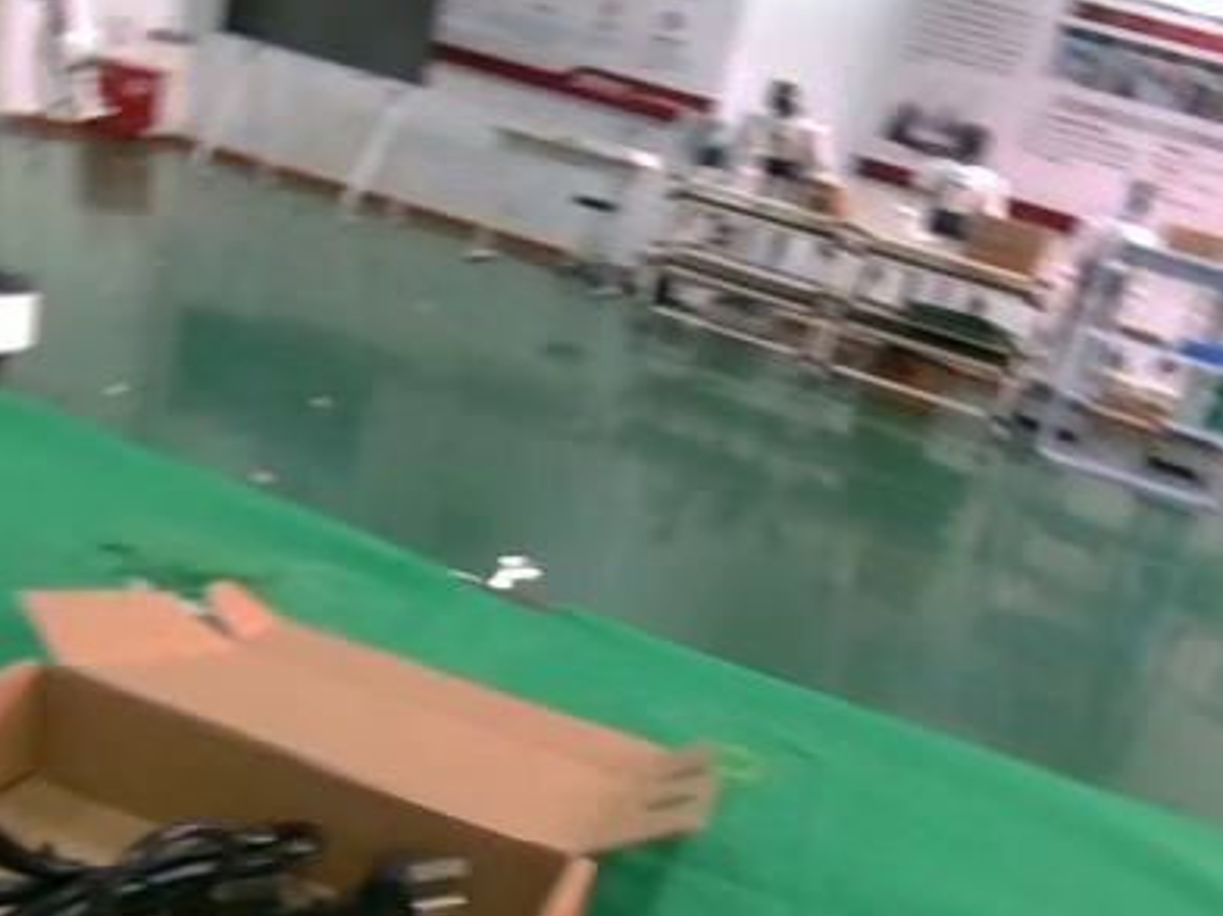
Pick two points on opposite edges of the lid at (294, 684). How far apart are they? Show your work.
Actual size ≈ 31.5 cm
Edge pixels: (33, 594), (701, 824)
Apparent size = √((701 − 33)² + (824 − 594)²) = 706 px
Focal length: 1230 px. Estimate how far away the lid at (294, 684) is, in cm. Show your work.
Distance from the camera = focal length × actual size / apparent size = 1230 × 31.5 / 706 = 54.9 cm
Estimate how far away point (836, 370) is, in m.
6.315
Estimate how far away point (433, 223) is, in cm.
650.6
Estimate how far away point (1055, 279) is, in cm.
592.7
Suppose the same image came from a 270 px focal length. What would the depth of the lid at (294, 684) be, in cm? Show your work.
Distance from the camera = focal length × actual size / apparent size = 270 × 31.5 / 706 = 12.0 cm
